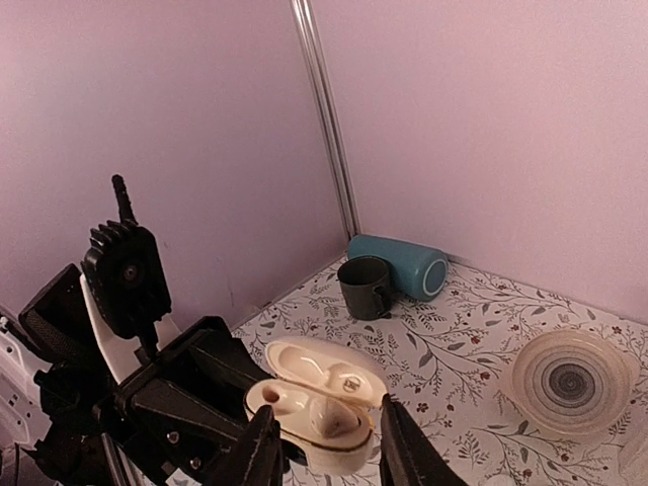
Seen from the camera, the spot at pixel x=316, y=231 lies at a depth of 84.6 centimetres.
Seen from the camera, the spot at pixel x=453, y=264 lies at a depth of 69.3 centimetres.
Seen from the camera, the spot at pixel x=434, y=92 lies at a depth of 55.1 centimetres.
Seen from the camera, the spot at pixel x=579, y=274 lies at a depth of 48.2 centimetres.
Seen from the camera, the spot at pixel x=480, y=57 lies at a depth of 45.3 centimetres.
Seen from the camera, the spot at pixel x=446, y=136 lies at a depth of 58.0 centimetres.
